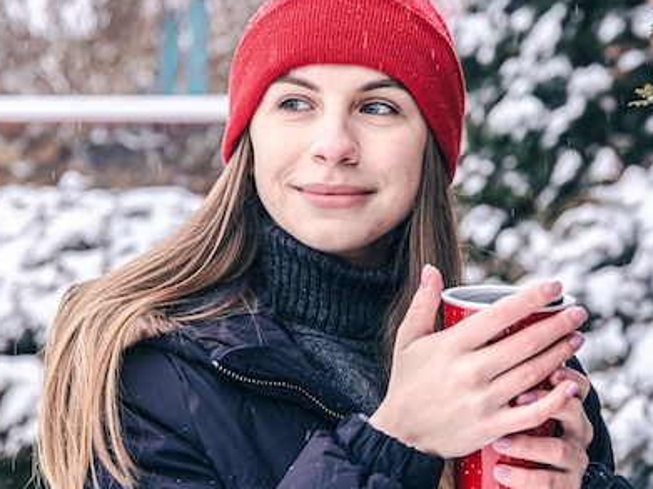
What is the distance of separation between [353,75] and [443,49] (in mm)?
220

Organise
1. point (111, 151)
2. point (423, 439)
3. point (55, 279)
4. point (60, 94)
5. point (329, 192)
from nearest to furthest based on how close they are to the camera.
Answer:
point (423, 439)
point (329, 192)
point (55, 279)
point (111, 151)
point (60, 94)

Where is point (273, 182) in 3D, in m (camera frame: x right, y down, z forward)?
(-0.08, -0.09, 1.63)

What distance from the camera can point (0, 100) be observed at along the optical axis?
258 inches

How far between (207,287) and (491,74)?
3550 mm

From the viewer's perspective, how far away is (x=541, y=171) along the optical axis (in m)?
4.71

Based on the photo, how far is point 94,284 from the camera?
1694mm

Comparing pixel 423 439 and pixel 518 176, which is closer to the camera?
pixel 423 439

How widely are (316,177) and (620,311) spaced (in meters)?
2.56

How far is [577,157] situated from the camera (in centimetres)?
462

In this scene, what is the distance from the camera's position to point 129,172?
21.1ft

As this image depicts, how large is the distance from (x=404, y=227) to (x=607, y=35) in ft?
10.7

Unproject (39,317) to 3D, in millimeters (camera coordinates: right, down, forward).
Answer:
(-1101, 282, 4181)

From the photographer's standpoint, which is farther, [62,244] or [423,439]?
[62,244]

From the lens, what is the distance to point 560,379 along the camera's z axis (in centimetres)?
126

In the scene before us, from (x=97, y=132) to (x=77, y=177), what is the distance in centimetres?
100

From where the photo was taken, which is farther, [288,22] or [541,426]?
[288,22]

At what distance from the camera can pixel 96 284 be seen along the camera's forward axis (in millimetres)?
1689

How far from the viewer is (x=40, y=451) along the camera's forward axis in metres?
1.61

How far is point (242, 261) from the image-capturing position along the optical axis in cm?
171

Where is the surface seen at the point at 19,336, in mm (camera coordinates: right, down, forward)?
(-1172, 350, 4156)

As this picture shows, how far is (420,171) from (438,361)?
1.69ft

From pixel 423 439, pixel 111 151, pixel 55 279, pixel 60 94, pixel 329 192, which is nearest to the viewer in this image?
pixel 423 439
